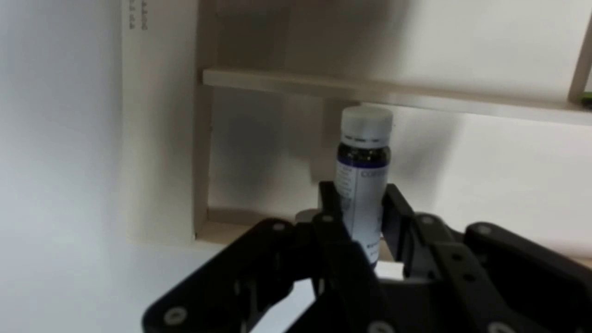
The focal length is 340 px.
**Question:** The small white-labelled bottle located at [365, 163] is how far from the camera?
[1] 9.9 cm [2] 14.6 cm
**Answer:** 2

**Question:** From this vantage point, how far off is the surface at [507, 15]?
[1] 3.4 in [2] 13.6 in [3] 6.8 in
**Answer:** 3

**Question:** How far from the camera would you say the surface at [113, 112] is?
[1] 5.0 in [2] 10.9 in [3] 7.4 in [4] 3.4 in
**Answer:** 3

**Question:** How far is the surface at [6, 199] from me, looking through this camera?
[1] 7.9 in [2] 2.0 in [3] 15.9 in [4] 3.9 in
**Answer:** 1

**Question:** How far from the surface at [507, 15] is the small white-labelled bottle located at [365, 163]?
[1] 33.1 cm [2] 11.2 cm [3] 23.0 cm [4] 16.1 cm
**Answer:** 2

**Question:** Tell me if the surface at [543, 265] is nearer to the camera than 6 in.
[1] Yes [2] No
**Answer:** 1

